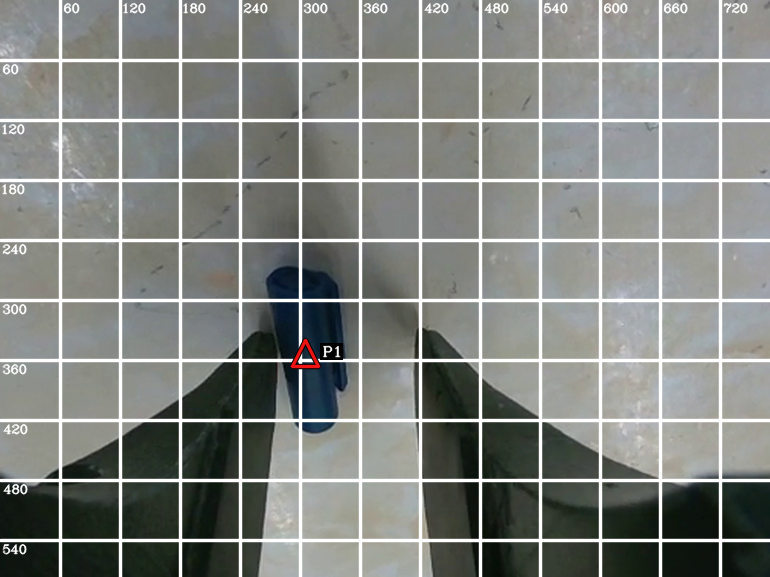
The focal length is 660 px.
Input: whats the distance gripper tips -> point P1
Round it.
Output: 1 centimeter
